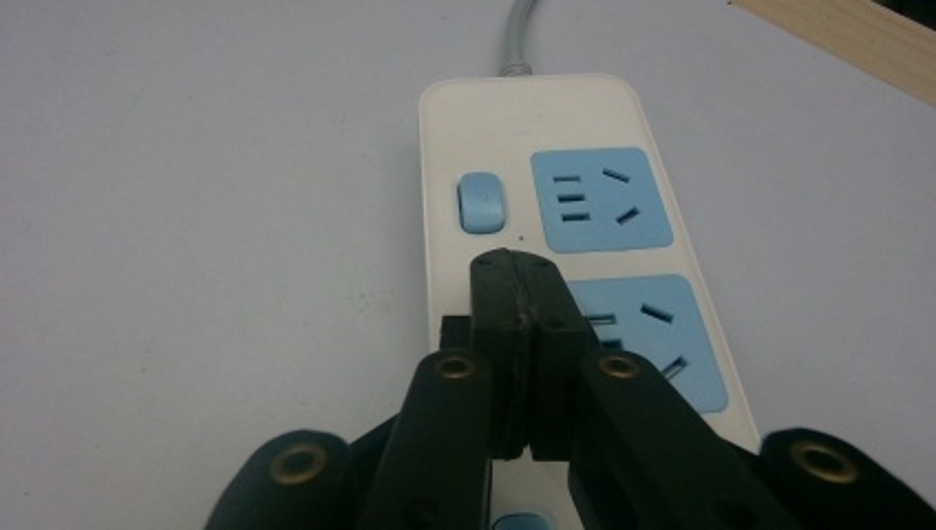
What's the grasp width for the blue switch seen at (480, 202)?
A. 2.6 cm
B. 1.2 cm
B
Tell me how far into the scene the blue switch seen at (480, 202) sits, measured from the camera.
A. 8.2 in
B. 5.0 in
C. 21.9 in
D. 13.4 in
B
